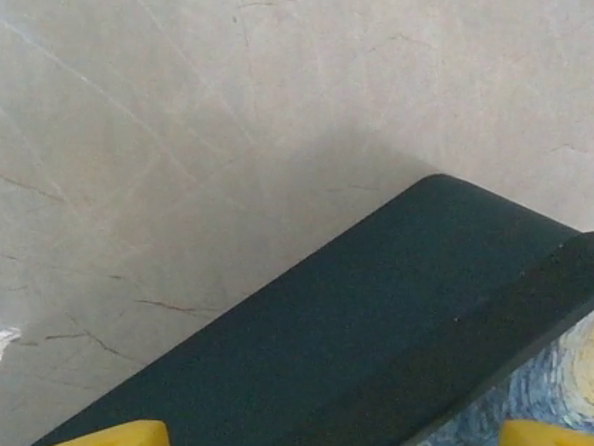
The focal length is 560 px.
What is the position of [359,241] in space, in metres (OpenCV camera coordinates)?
(0.017, 0.005, 0.152)

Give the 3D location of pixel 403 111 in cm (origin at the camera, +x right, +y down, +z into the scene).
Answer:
(3.0, -3.1, 15.5)

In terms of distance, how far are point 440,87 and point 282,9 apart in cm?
4.9

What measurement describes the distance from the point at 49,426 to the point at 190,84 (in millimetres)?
99

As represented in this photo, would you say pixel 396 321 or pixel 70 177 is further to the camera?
pixel 70 177

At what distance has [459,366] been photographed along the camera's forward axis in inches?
3.73

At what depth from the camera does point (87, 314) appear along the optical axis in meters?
0.146

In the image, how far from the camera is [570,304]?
0.096 meters

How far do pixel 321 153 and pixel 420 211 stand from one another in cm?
3.1

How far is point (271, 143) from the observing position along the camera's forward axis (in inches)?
5.77

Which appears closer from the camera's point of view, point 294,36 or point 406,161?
point 294,36

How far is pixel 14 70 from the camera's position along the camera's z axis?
0.410ft

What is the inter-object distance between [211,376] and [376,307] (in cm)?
4.3

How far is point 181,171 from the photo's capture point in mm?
142

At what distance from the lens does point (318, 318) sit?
13.1cm

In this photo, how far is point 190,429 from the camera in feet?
0.387

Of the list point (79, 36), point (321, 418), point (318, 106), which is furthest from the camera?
point (318, 106)

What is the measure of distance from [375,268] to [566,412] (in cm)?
5.3

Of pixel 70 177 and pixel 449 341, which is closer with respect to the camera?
pixel 449 341

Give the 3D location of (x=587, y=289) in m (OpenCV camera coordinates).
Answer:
(0.052, 0.012, 0.097)

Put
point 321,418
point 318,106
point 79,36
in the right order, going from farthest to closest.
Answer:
1. point 318,106
2. point 79,36
3. point 321,418

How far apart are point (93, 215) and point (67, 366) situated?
0.042 metres

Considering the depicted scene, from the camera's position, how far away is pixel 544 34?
0.524 feet
